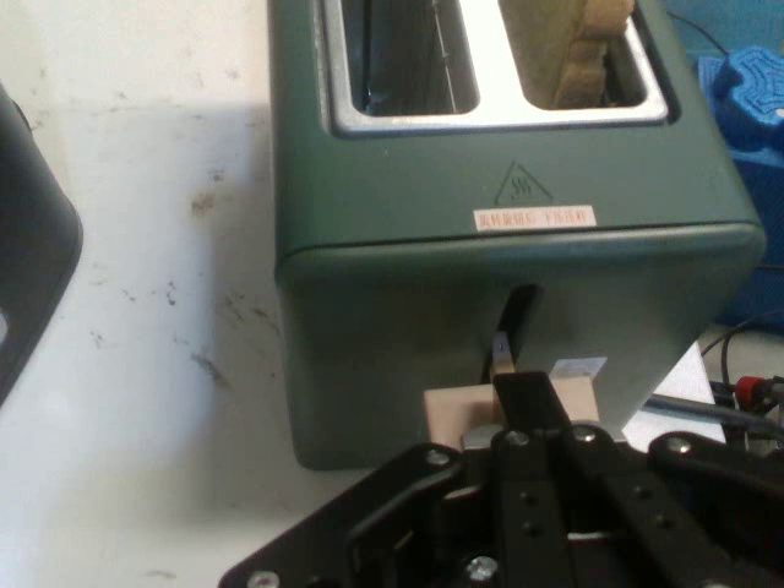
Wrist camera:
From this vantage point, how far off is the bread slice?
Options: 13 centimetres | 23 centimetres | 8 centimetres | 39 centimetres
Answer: 23 centimetres
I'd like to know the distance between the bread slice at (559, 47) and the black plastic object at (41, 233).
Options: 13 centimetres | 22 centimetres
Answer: 22 centimetres
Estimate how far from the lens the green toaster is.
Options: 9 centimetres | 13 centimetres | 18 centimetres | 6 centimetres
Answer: 18 centimetres
